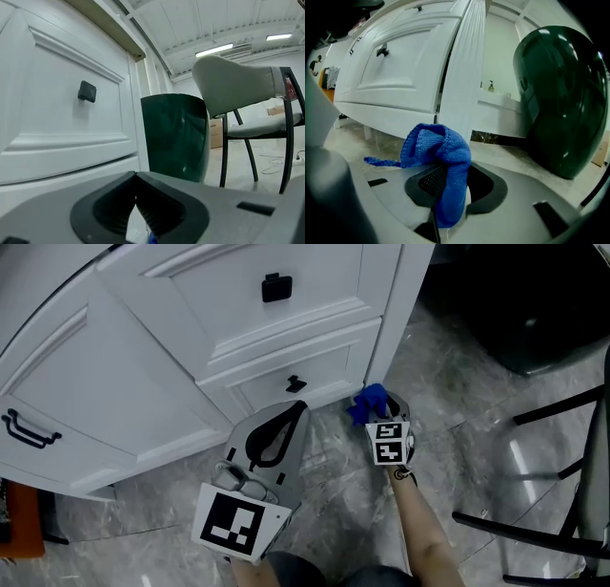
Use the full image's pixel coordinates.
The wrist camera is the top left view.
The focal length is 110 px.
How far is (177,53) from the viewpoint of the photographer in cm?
296.0

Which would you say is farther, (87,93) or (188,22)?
(188,22)

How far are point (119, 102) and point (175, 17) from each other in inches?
111.82

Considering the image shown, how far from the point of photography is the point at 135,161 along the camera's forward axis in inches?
10.24

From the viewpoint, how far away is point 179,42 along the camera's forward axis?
2.733 m

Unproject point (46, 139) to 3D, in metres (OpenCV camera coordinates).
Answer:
(-0.120, 0.022, 0.096)

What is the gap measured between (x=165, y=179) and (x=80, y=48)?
23.5 centimetres

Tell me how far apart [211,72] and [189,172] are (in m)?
0.641

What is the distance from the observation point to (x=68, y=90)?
136 mm

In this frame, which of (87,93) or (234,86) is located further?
(234,86)

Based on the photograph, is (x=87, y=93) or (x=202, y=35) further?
(x=202, y=35)

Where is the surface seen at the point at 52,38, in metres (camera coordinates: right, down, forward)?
(-0.141, -0.123, 0.102)

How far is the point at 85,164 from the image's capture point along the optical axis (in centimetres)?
13.8

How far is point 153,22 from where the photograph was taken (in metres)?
1.969

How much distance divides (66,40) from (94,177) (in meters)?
0.225

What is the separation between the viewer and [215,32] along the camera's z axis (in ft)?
8.166

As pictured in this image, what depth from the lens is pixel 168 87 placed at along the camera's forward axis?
135.23 inches
